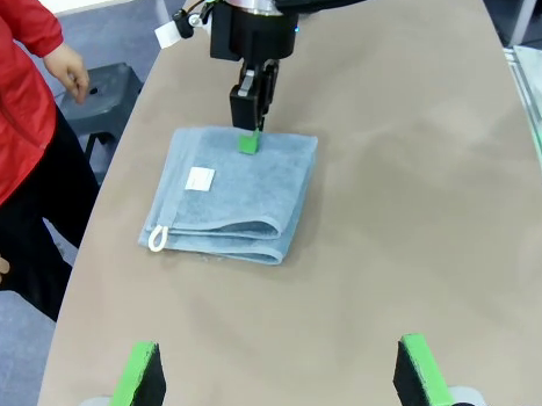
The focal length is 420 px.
Question: Tell me: pixel (x=513, y=237) or pixel (x=96, y=94), which is nearer the camera?
a: pixel (x=96, y=94)
b: pixel (x=513, y=237)
Answer: b

Question: Tell me: pixel (x=195, y=389) or pixel (x=460, y=173), which is nearer the camera?
a: pixel (x=460, y=173)
b: pixel (x=195, y=389)
Answer: b

Question: Work out how far pixel (x=195, y=389) is from pixel (x=513, y=237).
a: 75.5 cm
b: 264.9 cm
c: 40.3 cm
d: 141.4 cm
Answer: c

Question: How far does the camera sit from pixel (x=428, y=298)?
a: 42.3 cm
b: 29.3 cm
Answer: a

Question: How far does pixel (x=390, y=238) lie from the point of view of this shot?
a: 22.5 cm
b: 198.7 cm
c: 46.5 cm
d: 96.1 cm
Answer: c

Question: distance from pixel (x=460, y=173) to pixel (x=96, y=94)?
a: 60.5 cm
b: 127.9 cm
Answer: b

Question: Checking: how far is pixel (x=297, y=298) from my camera right now?
a: 14.3 cm
b: 43.9 cm
c: 25.1 cm
d: 77.0 cm
Answer: b

